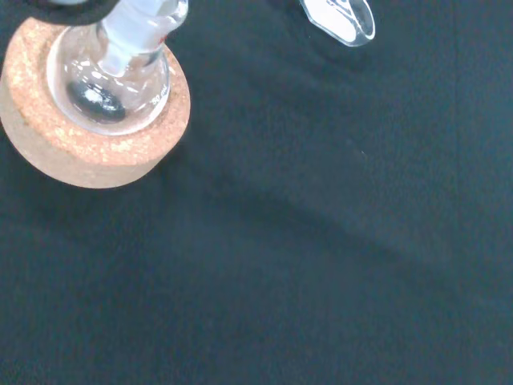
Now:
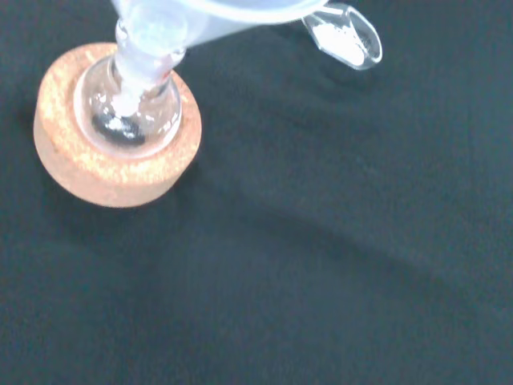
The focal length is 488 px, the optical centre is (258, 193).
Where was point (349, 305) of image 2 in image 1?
[338, 295]
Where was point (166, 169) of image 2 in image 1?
[151, 148]
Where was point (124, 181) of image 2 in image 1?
[104, 160]
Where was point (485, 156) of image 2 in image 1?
[471, 142]
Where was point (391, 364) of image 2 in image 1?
[379, 355]
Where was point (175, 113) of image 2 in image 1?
[164, 86]
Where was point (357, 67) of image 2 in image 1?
[349, 44]
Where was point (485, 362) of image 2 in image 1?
[469, 351]
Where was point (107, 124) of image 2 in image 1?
[85, 96]
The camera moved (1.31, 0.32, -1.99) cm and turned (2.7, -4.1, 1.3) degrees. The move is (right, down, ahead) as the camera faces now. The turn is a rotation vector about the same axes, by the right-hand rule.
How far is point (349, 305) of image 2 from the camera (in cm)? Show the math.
Same point in image 1: (338, 295)
Lens distortion: small
Without the rotation = (338, 295) rotated by (-2.7, 4.1, -1.3) degrees = (378, 319)
Parallax in x = 378 - 349 = 29 px
Pixels from centre = 378 - 258 = 120 px
Depth = (focal length · move right - pixels from centre · move ahead) / parallax = (488 · 1.31 - 120 · (-1.99)) / 29 = (639.28 - (-238.8)) / 29 = 878.08 / 29 = 30.3 cm
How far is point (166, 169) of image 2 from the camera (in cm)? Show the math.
Same point in image 1: (151, 148)
Lens distortion: small
Without the rotation = (151, 148) rotated by (-2.7, 4.1, -1.3) degrees = (187, 174)
Parallax in x = 187 - 166 = 21 px
Pixels from centre = 187 - 258 = -71 px
Depth = (focal length · move right - pixels from centre · move ahead) / parallax = (488 · 1.31 - (-71) · (-1.99)) / 21 = (639.28 - 141.29) / 21 = 497.99 / 21 = 23.7 cm
